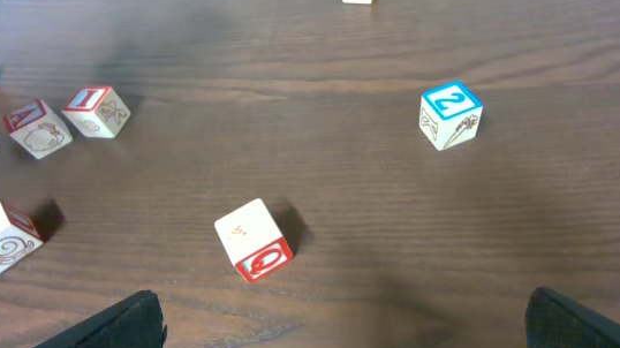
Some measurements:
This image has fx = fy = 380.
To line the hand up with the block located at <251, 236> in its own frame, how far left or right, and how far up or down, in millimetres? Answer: 48 millimetres left, then 42 millimetres down
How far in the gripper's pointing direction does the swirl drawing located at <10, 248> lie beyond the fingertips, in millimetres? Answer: roughly 122 millimetres
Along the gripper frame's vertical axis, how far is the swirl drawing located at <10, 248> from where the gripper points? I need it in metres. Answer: 0.064 metres down
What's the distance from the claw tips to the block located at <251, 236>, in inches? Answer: roughly 4.8 inches
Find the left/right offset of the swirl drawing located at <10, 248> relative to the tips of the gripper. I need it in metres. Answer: 0.208 metres left
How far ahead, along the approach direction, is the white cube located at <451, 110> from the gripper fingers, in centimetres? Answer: roughly 16.4 centimetres
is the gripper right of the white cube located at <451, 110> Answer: no
